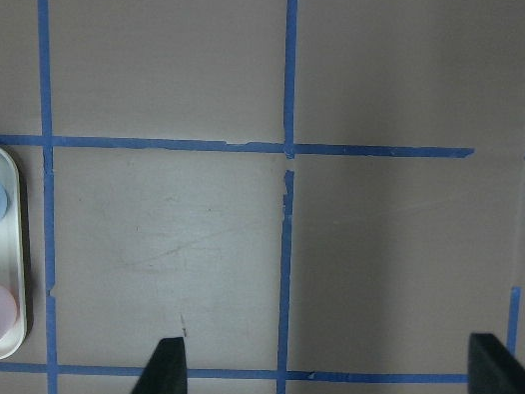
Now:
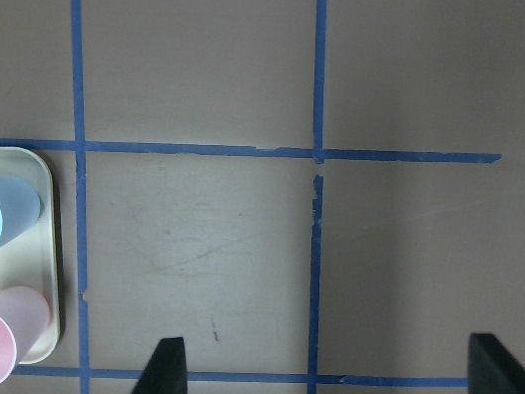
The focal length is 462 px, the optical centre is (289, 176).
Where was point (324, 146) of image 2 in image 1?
[295, 141]
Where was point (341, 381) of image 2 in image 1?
[311, 377]
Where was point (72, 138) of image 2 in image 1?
[39, 133]
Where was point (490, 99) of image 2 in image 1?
[462, 93]
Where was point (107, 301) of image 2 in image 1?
[75, 297]
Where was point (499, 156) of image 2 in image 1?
[472, 150]
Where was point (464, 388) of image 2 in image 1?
[441, 385]
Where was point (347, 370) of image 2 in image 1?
[319, 367]
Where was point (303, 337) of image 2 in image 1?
[274, 333]
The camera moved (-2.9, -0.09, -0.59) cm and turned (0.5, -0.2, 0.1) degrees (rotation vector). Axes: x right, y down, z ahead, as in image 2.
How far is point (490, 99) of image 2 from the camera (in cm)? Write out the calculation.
In image 1: (462, 93)
Lens distortion: small
Corrected for the turn = (462, 93) rotated by (-0.5, 0.2, -0.1) degrees = (463, 97)
Shift in x = 463 - 490 = -27 px
Pixels from centre = 463 - 289 = 174 px
Depth = (focal length · move right - pixels from centre · move ahead) / shift = (462 · (-2.9) - 174 · (-0.59)) / (-27) = (-1339.8 - (-102.66)) / (-27) = -1237.14 / (-27) = 45.8 cm
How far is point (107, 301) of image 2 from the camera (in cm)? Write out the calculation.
In image 1: (75, 297)
Lens distortion: small
Corrected for the turn = (75, 297) rotated by (-0.5, 0.2, -0.1) degrees = (77, 301)
Shift in x = 77 - 107 = -30 px
Pixels from centre = 77 - 289 = -212 px
Depth = (focal length · move right - pixels from centre · move ahead) / shift = (462 · (-2.9) - (-212) · (-0.59)) / (-30) = (-1339.8 - 125.08) / (-30) = -1464.88 / (-30) = 48.8 cm
